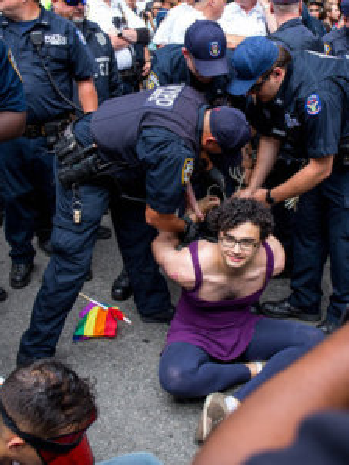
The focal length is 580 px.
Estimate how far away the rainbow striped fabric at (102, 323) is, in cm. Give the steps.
Endpoints: (77, 320), (125, 320)
Real size ≈ 29.9 cm
Size in the image = 125 - 77 = 48 px
Distance = focal length · real size / size in the image = 580 · 29.9 / 48 = 361.3 cm
